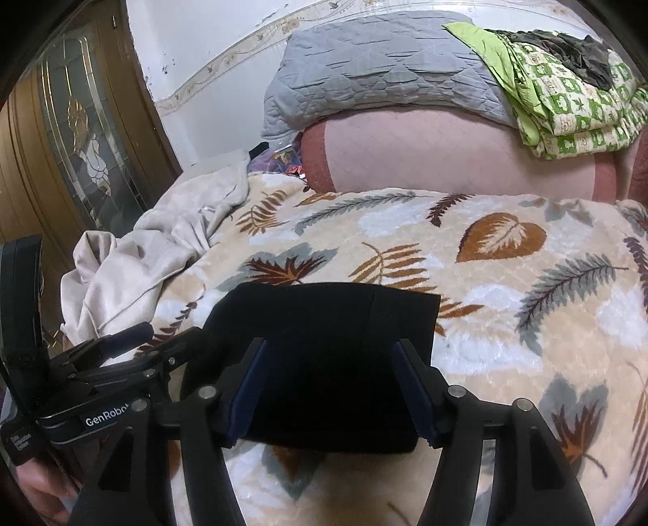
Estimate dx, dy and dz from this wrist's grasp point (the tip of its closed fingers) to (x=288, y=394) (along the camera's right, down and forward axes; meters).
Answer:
(-0.030, 0.043, 0.028)

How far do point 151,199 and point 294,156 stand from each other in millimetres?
865

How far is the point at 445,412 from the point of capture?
0.068 metres

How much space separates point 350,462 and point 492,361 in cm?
14.4

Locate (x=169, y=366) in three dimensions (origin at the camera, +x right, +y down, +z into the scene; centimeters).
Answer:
(-9.4, 5.1, 11.7)

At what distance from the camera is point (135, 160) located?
31.67 inches

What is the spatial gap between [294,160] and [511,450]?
2.202 ft

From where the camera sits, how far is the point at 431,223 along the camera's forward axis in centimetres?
34.6

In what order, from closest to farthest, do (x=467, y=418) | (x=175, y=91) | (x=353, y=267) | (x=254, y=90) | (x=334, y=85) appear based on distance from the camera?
(x=467, y=418)
(x=353, y=267)
(x=334, y=85)
(x=254, y=90)
(x=175, y=91)

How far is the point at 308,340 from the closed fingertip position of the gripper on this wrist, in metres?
0.057

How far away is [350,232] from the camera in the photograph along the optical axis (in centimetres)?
37.7

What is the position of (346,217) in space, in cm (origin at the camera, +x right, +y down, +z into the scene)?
(2.8, -10.3, 41.0)

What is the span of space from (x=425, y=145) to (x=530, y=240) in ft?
0.908

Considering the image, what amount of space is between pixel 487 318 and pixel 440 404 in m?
0.179

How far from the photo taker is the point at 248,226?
0.482 m

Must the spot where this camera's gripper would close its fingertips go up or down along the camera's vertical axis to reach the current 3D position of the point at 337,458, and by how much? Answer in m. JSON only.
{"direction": "down", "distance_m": 0.102}

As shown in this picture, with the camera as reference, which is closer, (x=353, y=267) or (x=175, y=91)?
(x=353, y=267)

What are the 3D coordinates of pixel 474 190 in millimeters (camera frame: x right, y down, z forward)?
(287, -176, 417)

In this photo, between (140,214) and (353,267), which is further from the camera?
(140,214)

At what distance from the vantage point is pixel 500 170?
0.367 m

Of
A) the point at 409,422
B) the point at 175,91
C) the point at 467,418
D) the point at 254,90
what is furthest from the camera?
the point at 175,91

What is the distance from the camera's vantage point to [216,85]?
737 millimetres

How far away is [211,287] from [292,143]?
0.441 metres

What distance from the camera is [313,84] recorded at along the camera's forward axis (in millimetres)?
423

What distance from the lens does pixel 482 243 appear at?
286 mm

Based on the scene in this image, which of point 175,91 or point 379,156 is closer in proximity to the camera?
point 379,156

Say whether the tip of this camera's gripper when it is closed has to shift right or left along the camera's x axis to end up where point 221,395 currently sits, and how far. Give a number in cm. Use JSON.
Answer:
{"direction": "left", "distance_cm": 3.9}
